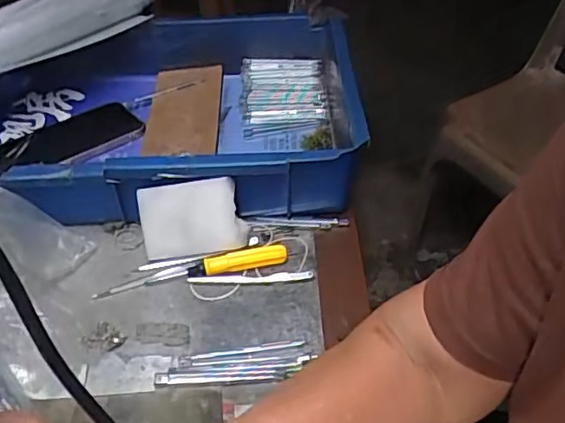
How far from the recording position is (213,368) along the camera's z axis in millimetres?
409

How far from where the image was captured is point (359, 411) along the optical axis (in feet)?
0.988

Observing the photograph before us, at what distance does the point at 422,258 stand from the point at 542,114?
373 millimetres

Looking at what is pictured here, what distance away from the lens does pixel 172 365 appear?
0.413 m

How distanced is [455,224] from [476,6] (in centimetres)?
53.7

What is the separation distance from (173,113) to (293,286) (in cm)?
25.7

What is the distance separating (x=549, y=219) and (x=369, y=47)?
1057 mm

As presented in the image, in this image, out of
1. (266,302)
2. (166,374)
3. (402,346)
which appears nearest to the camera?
(402,346)

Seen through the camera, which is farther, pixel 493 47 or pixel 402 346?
pixel 493 47

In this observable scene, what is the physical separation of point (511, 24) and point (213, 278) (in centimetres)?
124.2

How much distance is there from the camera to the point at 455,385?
0.322 meters

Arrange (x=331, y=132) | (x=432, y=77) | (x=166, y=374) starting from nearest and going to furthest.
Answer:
1. (x=166, y=374)
2. (x=331, y=132)
3. (x=432, y=77)

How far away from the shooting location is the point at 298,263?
47.9 centimetres

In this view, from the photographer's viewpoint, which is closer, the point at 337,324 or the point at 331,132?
the point at 337,324

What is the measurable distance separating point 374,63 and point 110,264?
3.022 feet

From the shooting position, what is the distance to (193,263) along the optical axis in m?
0.475

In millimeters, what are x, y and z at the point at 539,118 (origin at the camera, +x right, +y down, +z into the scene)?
(475, -173, 1065)

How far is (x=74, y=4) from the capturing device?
579 mm

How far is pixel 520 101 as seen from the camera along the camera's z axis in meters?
1.033

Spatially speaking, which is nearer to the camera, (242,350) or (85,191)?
(242,350)

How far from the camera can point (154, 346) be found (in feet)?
1.405

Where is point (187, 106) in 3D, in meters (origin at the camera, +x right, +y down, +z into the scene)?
(-0.104, -0.115, 0.627)

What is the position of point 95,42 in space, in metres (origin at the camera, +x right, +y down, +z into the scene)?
(-0.194, -0.175, 0.598)
